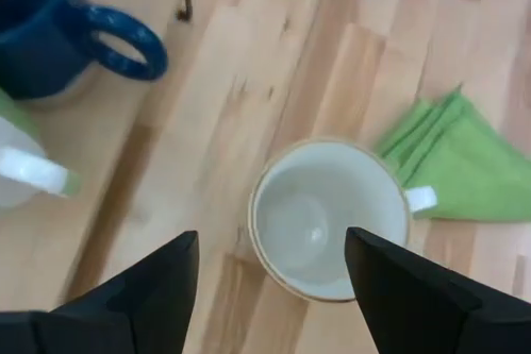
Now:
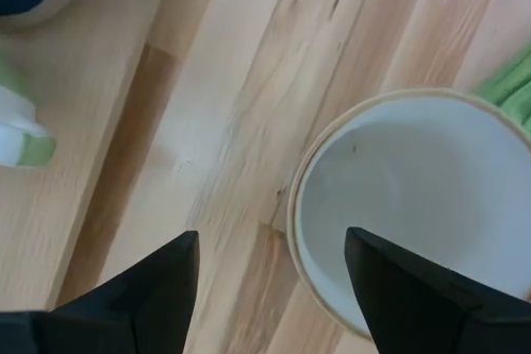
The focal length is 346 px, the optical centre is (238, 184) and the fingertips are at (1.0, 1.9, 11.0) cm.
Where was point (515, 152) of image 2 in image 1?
[384, 184]
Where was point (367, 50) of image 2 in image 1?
[296, 122]
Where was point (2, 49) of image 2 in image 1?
[33, 121]
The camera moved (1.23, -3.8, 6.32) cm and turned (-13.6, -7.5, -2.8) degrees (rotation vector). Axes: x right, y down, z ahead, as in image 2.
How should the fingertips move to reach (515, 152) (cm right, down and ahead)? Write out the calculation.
In image 1: (384, 184)
Lens distortion: small
With the camera's turn undone = (384, 184) rotated by (13.6, 7.5, 2.8) degrees = (448, 106)
Shift in x = 448 - 515 = -67 px
Pixels from centre = 448 - 238 = 210 px
Depth = (focal length * move right - pixels from centre * move ahead) / shift = (346 * 1.23 - 210 * 6.32) / (-67) = (425.58 - 1327.2) / (-67) = -901.62 / (-67) = 13.5 cm
Right of the camera ~ 11.0 cm
Down from the camera ~ -1.3 cm
Offset = (right, down, depth) - fingertips = (11.0, -1.3, 13.5) - (1.0, 1.9, 11.0) = (10.0, -3.2, 2.5) cm
If I closed now, would that point be between the fingertips? no
